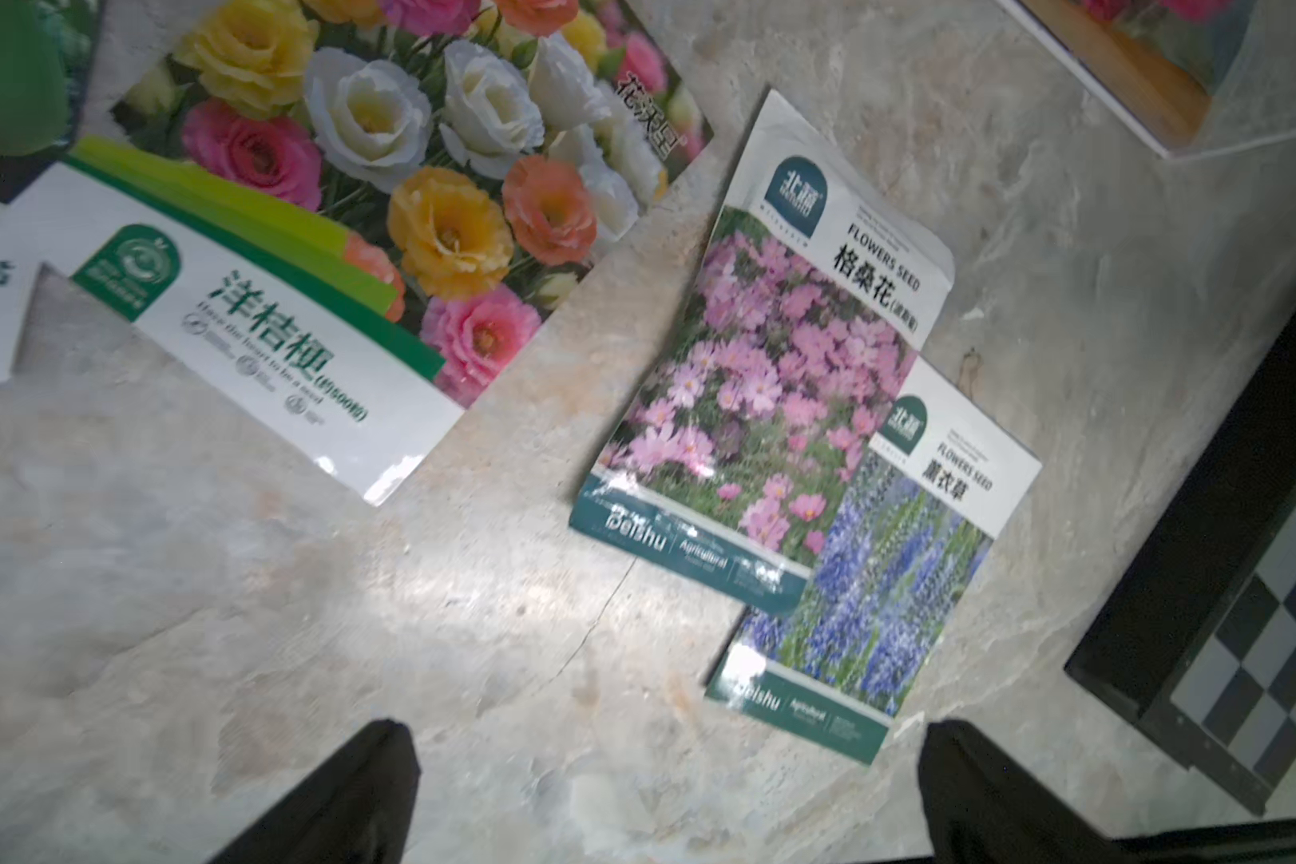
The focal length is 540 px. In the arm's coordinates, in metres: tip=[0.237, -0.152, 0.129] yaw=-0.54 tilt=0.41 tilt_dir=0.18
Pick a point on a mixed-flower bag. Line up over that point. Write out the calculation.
Mixed-flower bag: pixel (375, 162)
Going straight down, the gripper lands at: (574, 524)
Offset right in the image ≈ -0.055 m
Offset up in the image ≈ 0.115 m
Image right, in the arm's axes = (cos(yaw), sin(yaw)) = (cos(-0.54), sin(-0.54)) = (0.858, -0.514)
Image up, in the arm's axes = (-sin(yaw), cos(yaw)) = (0.514, 0.858)
Move = offset right × image right + offset up × image up = -0.055 × (0.858, -0.514) + 0.115 × (0.514, 0.858) = (0.012, 0.127) m
New position = tip + move = (0.237, -0.152) + (0.012, 0.127) = (0.249, -0.025) m
Length of the move = √(0.012² + 0.127²) = 0.128 m
Lined up before the move (within 0.02 m)? 0.128 ≥ 0.02, so no
